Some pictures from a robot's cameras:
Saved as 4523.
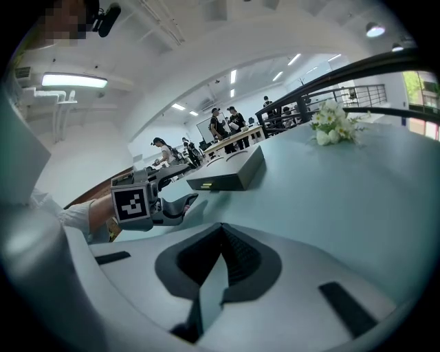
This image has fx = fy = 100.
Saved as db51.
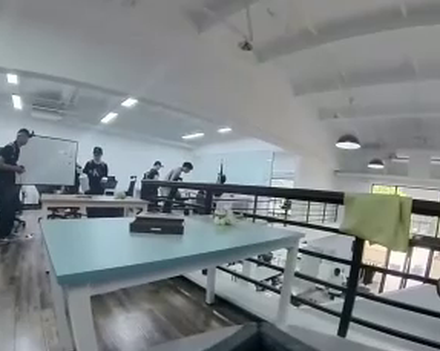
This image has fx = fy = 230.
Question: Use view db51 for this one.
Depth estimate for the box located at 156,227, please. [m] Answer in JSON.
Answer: {"result_m": 0.97}

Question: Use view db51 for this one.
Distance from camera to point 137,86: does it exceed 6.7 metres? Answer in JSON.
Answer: {"result": false}

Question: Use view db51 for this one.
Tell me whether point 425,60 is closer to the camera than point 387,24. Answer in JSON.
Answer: {"result": false}

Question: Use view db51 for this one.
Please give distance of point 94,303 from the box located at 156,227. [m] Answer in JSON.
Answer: {"result_m": 1.19}

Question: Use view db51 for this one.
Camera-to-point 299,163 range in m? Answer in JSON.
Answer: {"result_m": 5.52}

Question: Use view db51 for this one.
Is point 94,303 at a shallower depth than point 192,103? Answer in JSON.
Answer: {"result": true}

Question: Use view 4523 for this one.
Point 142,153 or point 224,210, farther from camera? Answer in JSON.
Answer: {"result": "point 142,153"}

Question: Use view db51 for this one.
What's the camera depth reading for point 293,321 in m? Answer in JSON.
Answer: {"result_m": 1.29}

